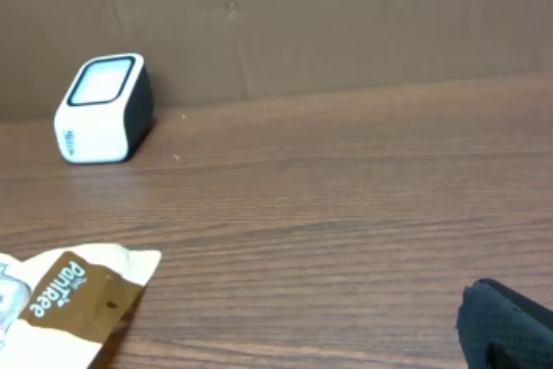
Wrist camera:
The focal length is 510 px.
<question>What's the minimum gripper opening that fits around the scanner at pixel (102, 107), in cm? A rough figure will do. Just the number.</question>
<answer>11</answer>
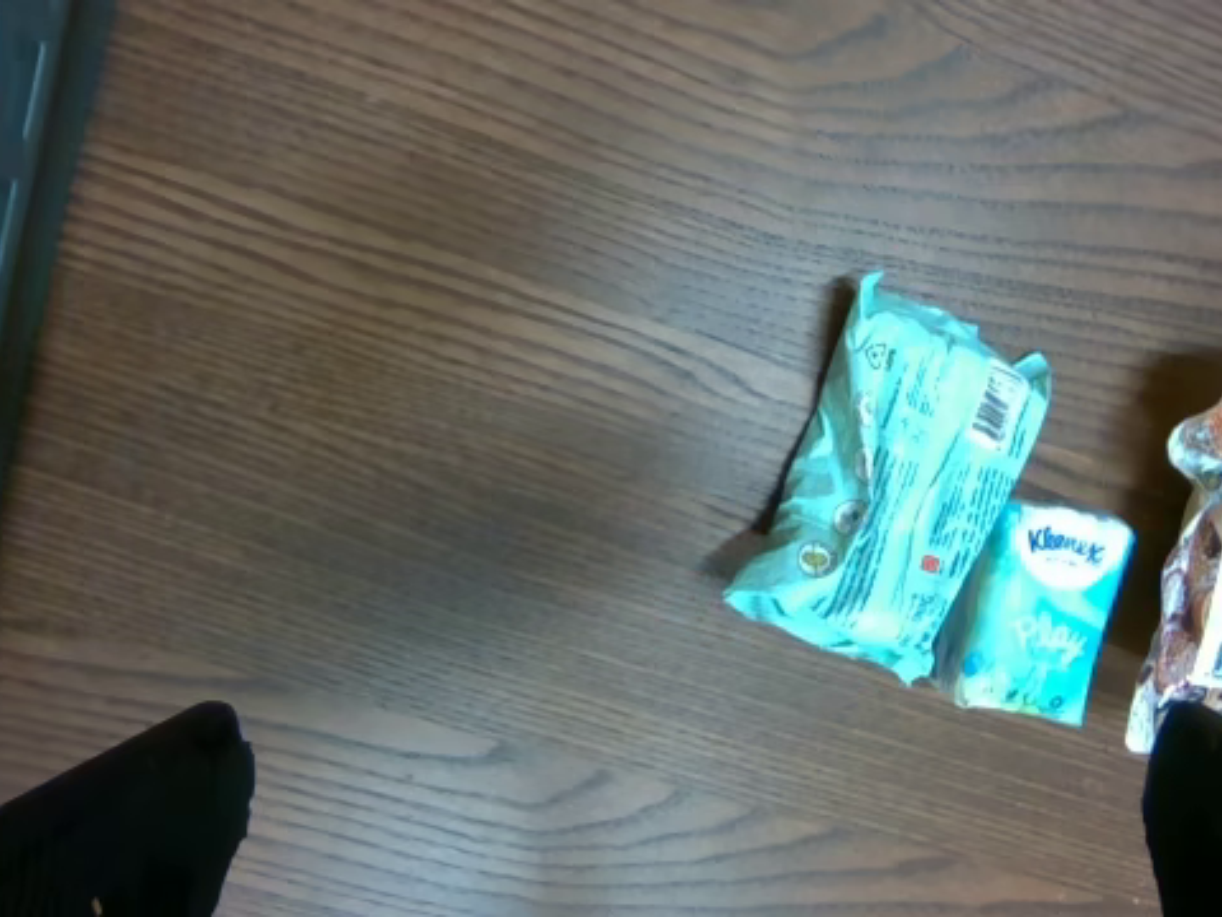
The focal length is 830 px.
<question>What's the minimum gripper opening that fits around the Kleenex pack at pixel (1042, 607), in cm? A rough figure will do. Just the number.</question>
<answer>5</answer>
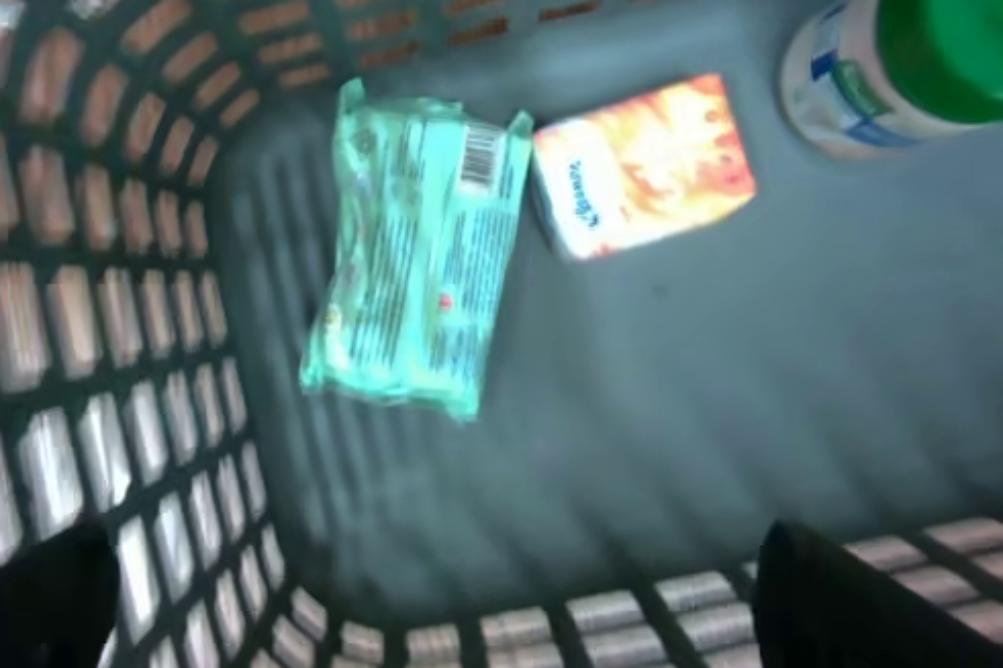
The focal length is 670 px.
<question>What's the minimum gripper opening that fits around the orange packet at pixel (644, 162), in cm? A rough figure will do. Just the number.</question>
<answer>6</answer>
